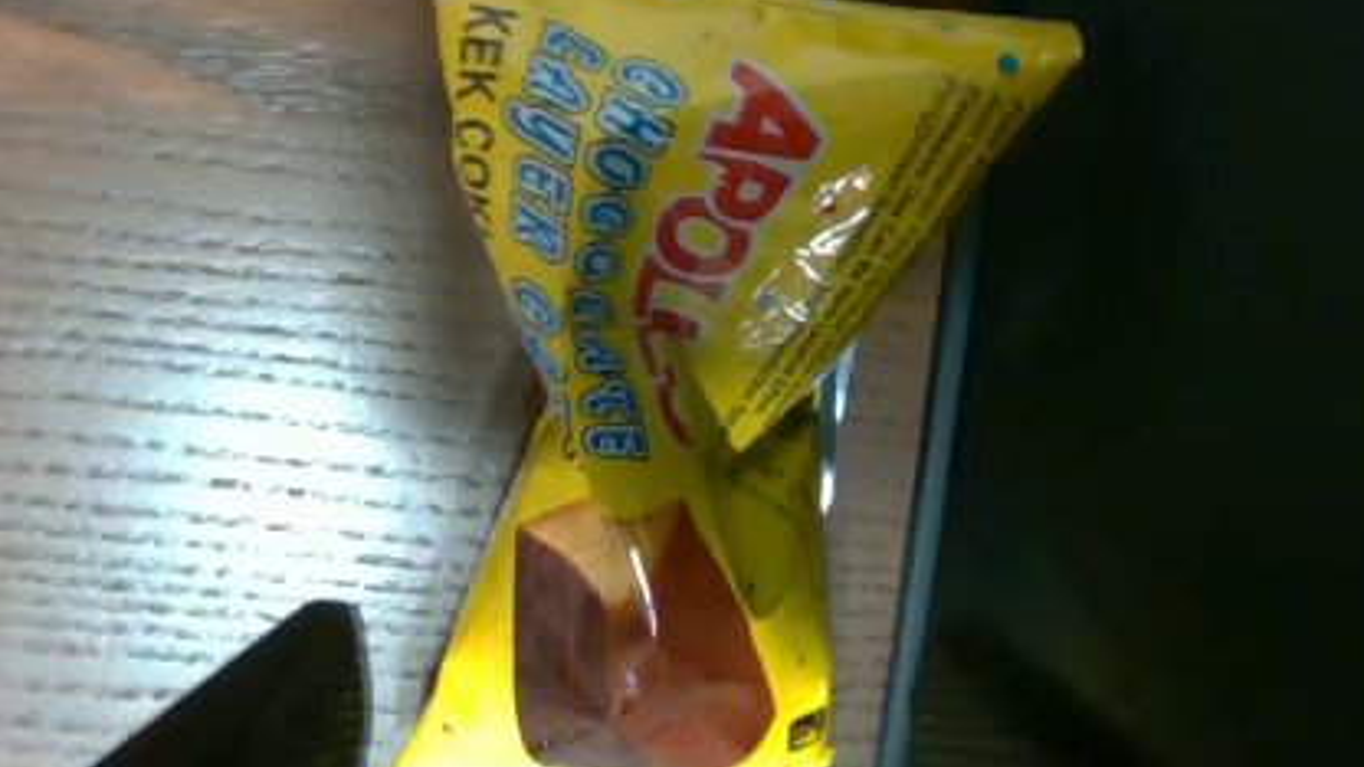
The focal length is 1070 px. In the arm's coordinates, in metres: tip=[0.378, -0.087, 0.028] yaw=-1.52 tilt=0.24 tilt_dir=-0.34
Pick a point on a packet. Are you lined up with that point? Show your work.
Packet: at (726, 136)
Where the gripper would land: (621, 645)
Gap right in the picture ≈ 0.007 m
Gap up in the picture ≈ 0.047 m
Picture right, in the arm's axes = (cos(yaw), sin(yaw)) = (cos(-1.52), sin(-1.52)) = (0.051, -0.999)
Picture up, in the arm's axes = (-sin(yaw), cos(yaw)) = (0.999, 0.051)
Move = gap right × picture right + gap up × picture up = 0.007 × (0.051, -0.999) + 0.047 × (0.999, 0.051) = (0.047, -0.005) m
Goal = tip + move = (0.378, -0.087) + (0.047, -0.005) = (0.425, -0.092) m
Length of the move = √(0.047² + (-0.005)²) = 0.047 m
Lined up (within 0.02 m)? 0.047 ≥ 0.02, so no
